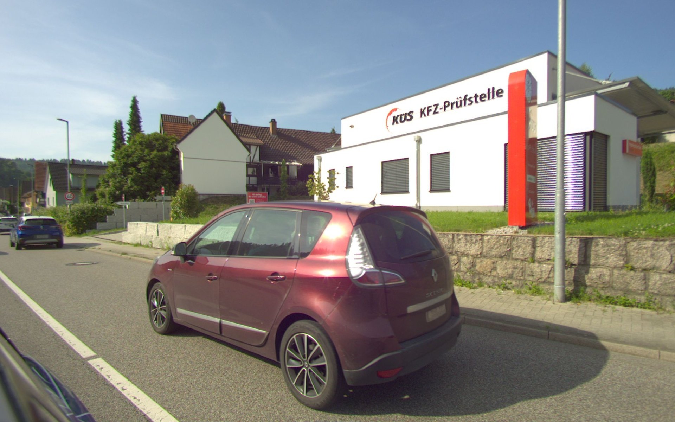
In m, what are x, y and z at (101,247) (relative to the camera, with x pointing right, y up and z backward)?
(-11.71, -1.87, -17.81)

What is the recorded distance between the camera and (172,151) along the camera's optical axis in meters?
30.5

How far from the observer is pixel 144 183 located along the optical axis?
95.8 ft

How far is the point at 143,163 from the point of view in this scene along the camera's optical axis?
1169 inches

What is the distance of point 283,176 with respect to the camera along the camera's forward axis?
34.1 meters

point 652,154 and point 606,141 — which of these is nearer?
point 652,154

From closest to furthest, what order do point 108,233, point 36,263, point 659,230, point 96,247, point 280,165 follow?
point 659,230, point 36,263, point 96,247, point 108,233, point 280,165

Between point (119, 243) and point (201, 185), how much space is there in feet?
37.1

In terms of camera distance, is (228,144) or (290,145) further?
(290,145)

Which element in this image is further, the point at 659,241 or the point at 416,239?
the point at 659,241

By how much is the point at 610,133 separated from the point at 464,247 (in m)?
11.1

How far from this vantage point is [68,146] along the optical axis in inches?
997

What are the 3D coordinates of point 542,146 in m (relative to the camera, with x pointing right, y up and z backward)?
(6.38, 1.88, -10.63)

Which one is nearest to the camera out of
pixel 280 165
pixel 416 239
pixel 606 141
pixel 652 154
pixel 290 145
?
pixel 416 239

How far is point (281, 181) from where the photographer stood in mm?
34083

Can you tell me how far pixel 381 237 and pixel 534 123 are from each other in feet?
34.7

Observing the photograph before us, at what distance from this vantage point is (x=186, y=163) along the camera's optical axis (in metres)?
30.3

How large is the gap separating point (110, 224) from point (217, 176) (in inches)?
367

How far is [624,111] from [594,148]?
268 centimetres

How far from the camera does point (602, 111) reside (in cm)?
995

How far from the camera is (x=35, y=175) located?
219 ft

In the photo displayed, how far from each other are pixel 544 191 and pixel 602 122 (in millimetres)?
2336

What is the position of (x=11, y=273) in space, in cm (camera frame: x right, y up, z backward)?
(-913, -175, -999)
